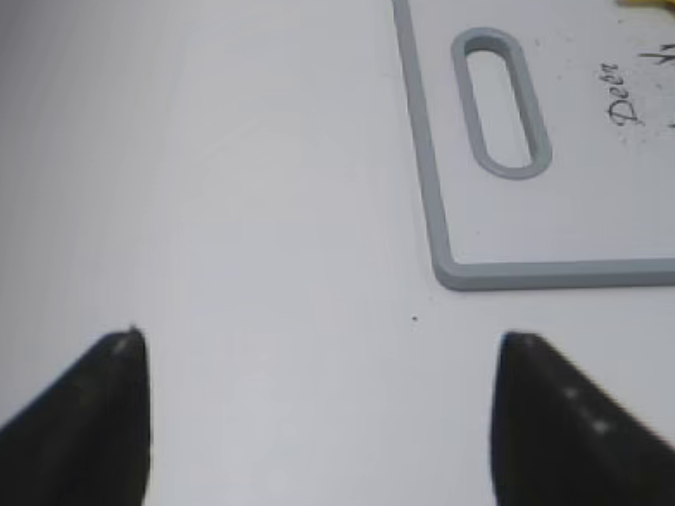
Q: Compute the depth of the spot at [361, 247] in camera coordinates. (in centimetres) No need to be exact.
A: It's about 41 centimetres away.
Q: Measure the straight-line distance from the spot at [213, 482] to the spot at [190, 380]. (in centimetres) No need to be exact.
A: Best guess: 5 centimetres.
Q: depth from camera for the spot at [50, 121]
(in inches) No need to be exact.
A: 18 inches.
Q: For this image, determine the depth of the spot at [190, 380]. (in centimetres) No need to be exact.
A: Close to 37 centimetres.
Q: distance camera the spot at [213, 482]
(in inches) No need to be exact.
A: Its depth is about 14 inches.
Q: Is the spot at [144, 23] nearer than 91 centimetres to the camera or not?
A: Yes.
